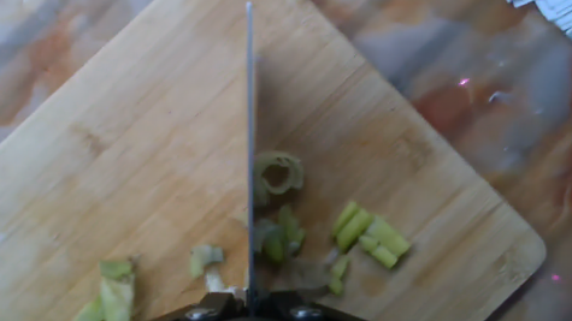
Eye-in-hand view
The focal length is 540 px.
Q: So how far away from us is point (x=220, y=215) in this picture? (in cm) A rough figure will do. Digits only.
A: 27
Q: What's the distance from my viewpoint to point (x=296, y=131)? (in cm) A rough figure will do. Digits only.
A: 28
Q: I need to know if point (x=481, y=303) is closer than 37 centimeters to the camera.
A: yes
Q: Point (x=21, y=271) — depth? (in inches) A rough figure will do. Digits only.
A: 11
